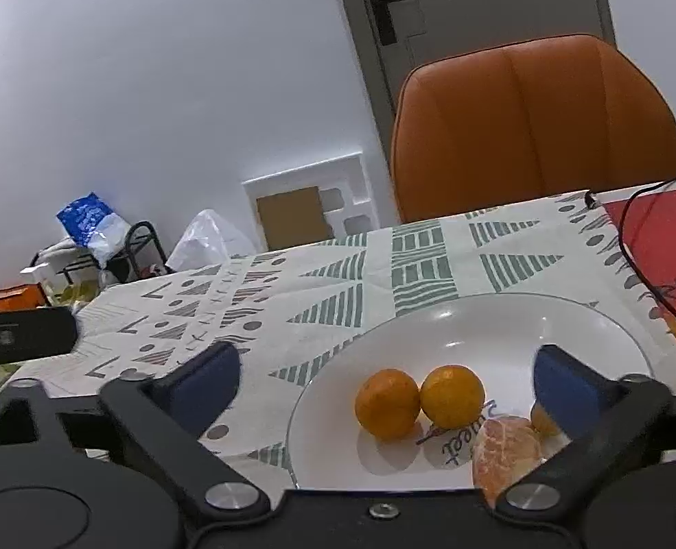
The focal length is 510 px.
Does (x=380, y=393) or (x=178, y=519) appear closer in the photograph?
(x=178, y=519)

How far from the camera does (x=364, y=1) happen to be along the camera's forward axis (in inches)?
60.53

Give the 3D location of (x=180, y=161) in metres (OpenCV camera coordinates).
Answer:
(-0.627, -0.433, 1.919)

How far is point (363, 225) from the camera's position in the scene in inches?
73.65

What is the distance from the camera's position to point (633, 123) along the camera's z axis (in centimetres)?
68.8

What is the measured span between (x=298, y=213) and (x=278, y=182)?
0.444ft

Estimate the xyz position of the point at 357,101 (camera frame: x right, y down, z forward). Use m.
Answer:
(0.064, -0.598, 1.707)

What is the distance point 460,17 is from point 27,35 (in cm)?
180.3

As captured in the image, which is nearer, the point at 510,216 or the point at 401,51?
the point at 510,216

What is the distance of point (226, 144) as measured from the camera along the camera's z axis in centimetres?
185.7

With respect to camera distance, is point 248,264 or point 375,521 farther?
point 248,264

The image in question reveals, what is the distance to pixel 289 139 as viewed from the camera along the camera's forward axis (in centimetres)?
181.2

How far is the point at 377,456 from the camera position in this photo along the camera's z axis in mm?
297

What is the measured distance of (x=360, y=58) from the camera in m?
1.633

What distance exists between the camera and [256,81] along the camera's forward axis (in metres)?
1.730

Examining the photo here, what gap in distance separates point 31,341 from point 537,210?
0.498m

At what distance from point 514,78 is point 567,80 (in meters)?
0.091

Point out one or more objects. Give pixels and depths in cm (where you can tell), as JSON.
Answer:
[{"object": "white plate", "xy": [480, 323], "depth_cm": 34.6}, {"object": "black cable", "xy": [644, 282]}]
